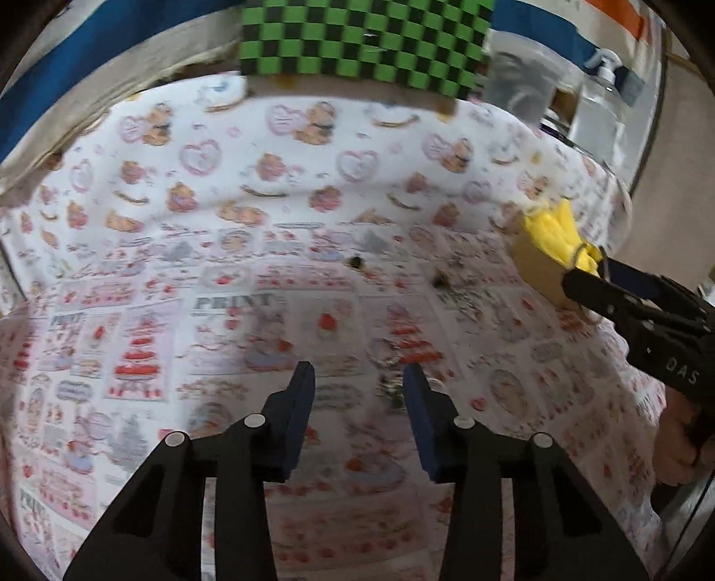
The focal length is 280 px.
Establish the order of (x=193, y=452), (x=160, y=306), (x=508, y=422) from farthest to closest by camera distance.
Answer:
(x=160, y=306) → (x=508, y=422) → (x=193, y=452)

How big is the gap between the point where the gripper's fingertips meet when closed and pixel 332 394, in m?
0.020

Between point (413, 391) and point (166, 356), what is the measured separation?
0.454ft

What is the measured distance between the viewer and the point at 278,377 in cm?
13.7

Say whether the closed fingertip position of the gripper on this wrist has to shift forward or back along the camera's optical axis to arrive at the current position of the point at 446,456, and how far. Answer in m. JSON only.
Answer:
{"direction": "back", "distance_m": 0.066}

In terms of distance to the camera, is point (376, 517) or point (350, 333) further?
point (350, 333)

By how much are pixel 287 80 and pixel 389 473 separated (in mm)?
254

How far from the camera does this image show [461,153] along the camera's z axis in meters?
0.220

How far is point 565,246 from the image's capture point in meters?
0.251

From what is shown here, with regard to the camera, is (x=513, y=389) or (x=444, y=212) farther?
(x=444, y=212)

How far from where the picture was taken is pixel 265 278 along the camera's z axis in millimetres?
187

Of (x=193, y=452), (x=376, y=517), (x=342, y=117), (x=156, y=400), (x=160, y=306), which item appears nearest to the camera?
(x=193, y=452)

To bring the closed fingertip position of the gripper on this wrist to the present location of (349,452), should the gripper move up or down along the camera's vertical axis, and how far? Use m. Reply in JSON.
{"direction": "down", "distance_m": 0.038}

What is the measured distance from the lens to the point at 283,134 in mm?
180

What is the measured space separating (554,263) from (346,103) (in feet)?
0.750

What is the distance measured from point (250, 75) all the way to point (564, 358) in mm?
314

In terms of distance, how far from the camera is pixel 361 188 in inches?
9.19

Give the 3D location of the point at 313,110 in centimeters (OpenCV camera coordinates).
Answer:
(-3.2, -14.2, 17.1)

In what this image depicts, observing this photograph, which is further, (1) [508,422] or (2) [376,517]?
(1) [508,422]

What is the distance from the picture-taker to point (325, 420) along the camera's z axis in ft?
0.412

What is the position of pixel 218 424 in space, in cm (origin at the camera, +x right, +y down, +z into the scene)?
(-6.8, 6.2, 11.4)

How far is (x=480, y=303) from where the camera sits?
206 mm

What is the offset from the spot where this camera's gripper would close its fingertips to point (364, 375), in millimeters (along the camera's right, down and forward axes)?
(5, 8, 18)

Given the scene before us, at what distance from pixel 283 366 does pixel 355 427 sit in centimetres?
5.1

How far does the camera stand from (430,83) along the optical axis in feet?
0.499

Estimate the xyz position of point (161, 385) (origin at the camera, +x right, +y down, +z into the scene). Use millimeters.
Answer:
(-108, 49, 120)

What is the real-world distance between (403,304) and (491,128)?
193mm
